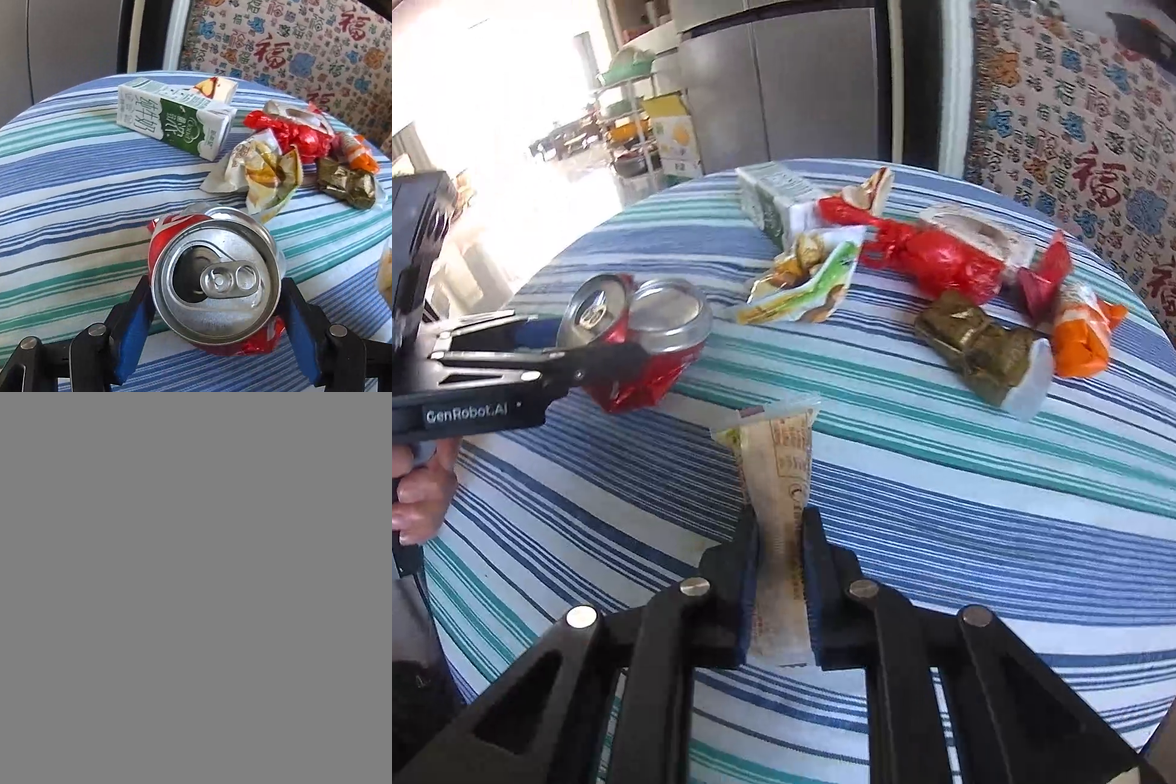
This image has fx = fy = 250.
the crushed red soda can at x=215, y=282 range from camera: 10.1 centimetres.
nearer to lens (the small box at x=215, y=87 / point x=91, y=340): Point x=91, y=340.
nearer to lens (point x=344, y=82 / point x=176, y=278): Point x=176, y=278.
